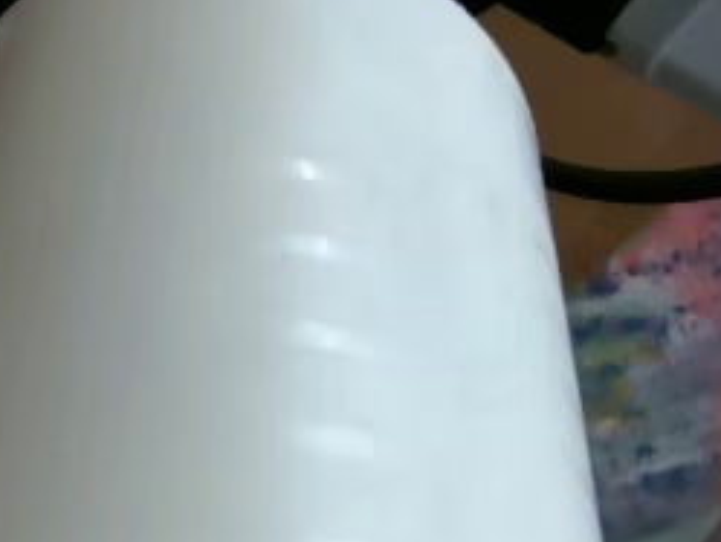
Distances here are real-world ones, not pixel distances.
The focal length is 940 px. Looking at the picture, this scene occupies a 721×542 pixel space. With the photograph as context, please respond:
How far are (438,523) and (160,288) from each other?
2.6 cm

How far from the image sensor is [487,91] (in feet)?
0.338

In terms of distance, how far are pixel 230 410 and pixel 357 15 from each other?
0.148ft

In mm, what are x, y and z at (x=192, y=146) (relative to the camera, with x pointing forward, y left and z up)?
(78, 14, 10)

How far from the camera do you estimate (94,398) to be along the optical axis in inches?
2.56

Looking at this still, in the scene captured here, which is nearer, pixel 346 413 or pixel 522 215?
pixel 346 413

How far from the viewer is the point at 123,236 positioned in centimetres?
7.3

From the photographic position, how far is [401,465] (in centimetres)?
6.7

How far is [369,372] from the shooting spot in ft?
0.230

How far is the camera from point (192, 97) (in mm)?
81

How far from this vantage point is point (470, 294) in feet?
0.269

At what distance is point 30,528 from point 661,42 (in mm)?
222

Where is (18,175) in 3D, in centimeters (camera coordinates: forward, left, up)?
(7.9, 3.0, 0.8)

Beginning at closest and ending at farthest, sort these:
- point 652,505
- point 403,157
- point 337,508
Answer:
1. point 337,508
2. point 403,157
3. point 652,505

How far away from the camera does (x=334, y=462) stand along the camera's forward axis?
0.064m

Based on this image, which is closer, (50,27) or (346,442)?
(346,442)

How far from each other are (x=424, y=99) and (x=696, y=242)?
3.104 ft

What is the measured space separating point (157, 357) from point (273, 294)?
0.034ft

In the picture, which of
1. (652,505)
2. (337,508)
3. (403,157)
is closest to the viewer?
(337,508)

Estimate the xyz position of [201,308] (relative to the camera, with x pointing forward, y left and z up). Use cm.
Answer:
(6.9, 1.2, -0.3)

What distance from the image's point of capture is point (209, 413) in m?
0.065

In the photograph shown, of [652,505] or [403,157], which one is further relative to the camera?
[652,505]

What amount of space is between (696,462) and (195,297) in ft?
3.555
